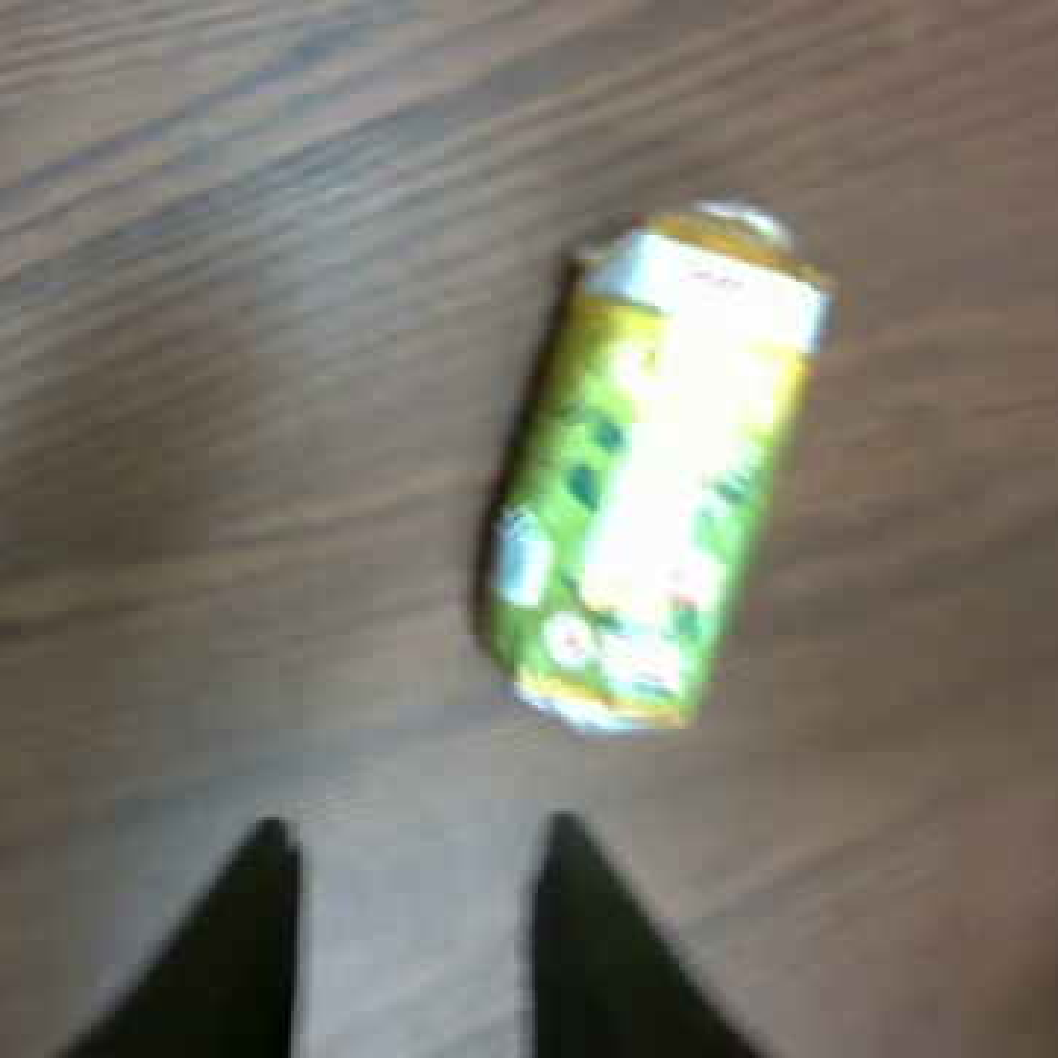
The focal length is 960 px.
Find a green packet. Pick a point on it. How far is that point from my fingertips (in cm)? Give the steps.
Where the fingertips would meet: pixel (391, 870), depth ≈ 9.5 cm
Green packet: pixel (636, 498), depth ≈ 25.7 cm
Forward = object depth - fingertip depth = 25.7 - 9.5 = 16.2 cm
Right of the fingertips ≈ 6.4 cm
Down from the fingertips ≈ -4.3 cm
Straight-line distance = √(forward² + right² + down²) = √(16.2² + 6.4² + (-4.3)²) = 17.9 cm
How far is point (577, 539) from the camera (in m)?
0.26
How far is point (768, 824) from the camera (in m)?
0.33
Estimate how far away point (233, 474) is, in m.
0.27
